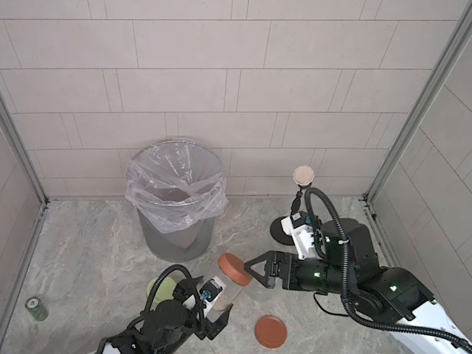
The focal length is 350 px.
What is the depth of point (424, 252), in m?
1.004
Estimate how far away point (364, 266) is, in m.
0.522
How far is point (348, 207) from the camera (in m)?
1.205
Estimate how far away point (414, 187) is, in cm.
103.3
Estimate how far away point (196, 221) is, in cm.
86.8
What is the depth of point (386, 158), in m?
1.128
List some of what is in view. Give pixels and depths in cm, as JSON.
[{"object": "metal mesh waste bin", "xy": [157, 242], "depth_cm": 107.3}]
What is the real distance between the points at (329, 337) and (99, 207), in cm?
82.4
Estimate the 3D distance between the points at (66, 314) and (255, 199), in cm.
71.8
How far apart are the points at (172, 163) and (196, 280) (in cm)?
39.6
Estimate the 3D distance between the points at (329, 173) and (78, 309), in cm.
92.5
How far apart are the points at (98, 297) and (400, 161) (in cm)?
102.7
